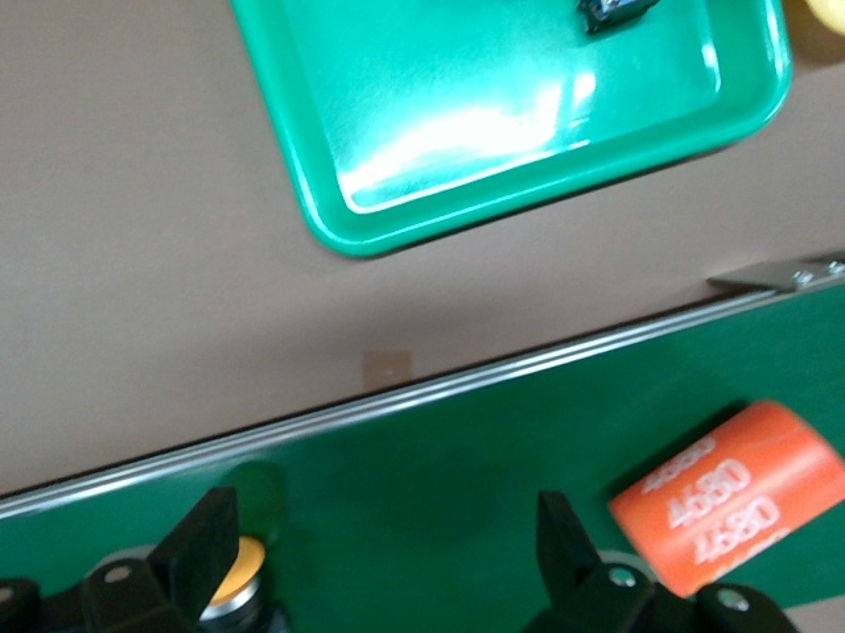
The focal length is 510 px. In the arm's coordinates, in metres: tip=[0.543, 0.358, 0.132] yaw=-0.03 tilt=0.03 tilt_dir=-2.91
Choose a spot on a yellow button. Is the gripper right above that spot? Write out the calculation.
Yellow button: pixel (251, 550)
Where the gripper would land: (404, 432)
Gap right in the image ≈ -0.071 m
Gap up in the image ≈ -0.055 m
Image right, in the arm's axes = (cos(yaw), sin(yaw)) = (cos(-0.03), sin(-0.03)) = (1.000, -0.030)
Image up, in the arm's axes = (-sin(yaw), cos(yaw)) = (0.030, 1.000)
Move = gap right × image right + gap up × image up = -0.071 × (1.000, -0.030) + (-0.055) × (0.030, 1.000) = (-0.073, -0.053) m
Goal = tip + move = (0.543, 0.358) + (-0.073, -0.053) = (0.470, 0.305) m
Distance to move = √((-0.073)² + (-0.053)²) = 0.090 m
Lined up (within 0.02 m)? 0.090 ≥ 0.02, so no
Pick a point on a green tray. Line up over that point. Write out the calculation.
Green tray: pixel (436, 118)
Where the gripper would land: (404, 432)
Gap right in the image ≈ 0.015 m
Gap up in the image ≈ 0.154 m
Image right, in the arm's axes = (cos(yaw), sin(yaw)) = (cos(-0.03), sin(-0.03)) = (1.000, -0.030)
Image up, in the arm's axes = (-sin(yaw), cos(yaw)) = (0.030, 1.000)
Move = gap right × image right + gap up × image up = 0.015 × (1.000, -0.030) + 0.154 × (0.030, 1.000) = (0.020, 0.154) m
Goal = tip + move = (0.543, 0.358) + (0.020, 0.154) = (0.563, 0.512) m
Distance to move = √(0.020² + 0.154²) = 0.155 m
Lined up to begin with (within 0.02 m)? 0.155 ≥ 0.02, so no
